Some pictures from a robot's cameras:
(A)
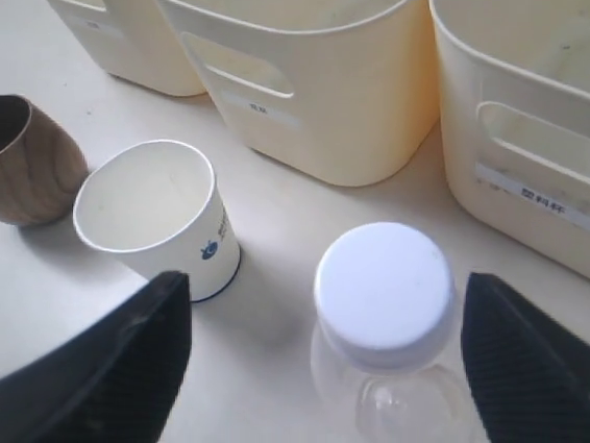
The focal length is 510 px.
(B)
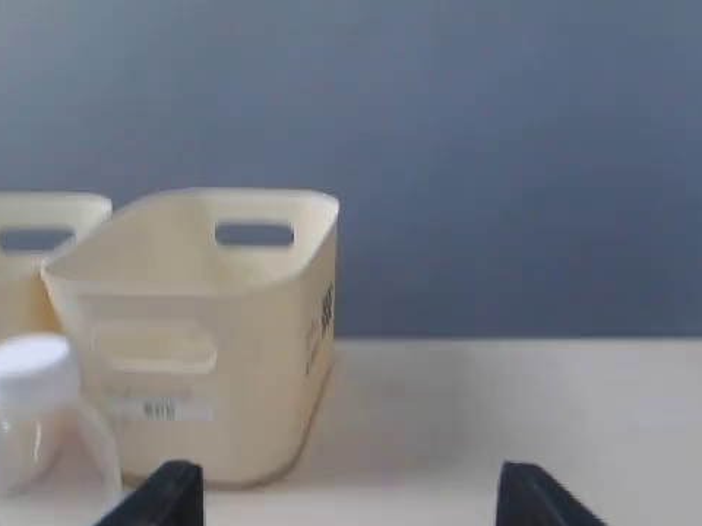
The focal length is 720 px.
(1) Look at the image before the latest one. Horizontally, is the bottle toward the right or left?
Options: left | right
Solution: right
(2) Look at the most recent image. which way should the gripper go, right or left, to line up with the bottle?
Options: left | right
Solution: left
